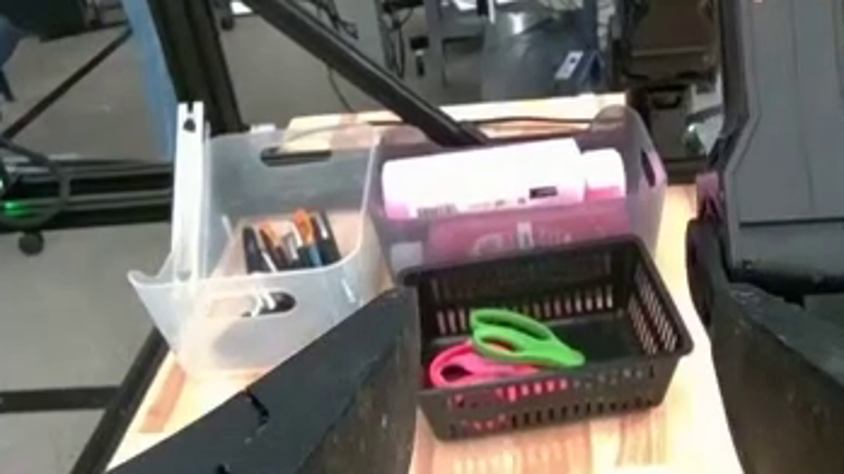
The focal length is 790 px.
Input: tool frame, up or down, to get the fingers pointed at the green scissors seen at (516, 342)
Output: Down.
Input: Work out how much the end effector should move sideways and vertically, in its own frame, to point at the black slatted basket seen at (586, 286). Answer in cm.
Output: Right by 3.9 cm / down by 17.9 cm.
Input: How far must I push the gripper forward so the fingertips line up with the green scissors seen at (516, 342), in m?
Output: 0.320 m.
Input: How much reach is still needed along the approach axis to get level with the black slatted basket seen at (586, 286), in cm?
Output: 36.1 cm.
